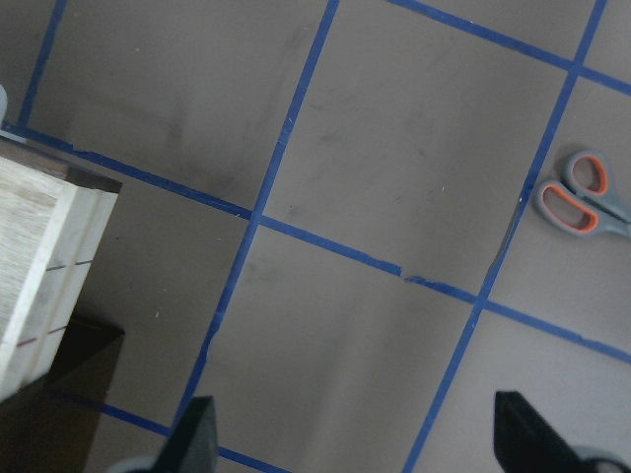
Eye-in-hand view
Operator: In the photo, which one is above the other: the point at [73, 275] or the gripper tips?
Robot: The point at [73, 275] appears above the gripper tips in the photo.
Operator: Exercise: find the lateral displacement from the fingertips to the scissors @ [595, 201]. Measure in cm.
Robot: Looks like 24.8 cm right.
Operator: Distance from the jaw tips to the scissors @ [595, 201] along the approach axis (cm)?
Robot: Close to 28.2 cm.
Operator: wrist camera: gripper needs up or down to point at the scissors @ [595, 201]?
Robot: Up, toward the scissors @ [595, 201].
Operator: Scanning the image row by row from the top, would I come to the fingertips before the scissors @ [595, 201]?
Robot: No.
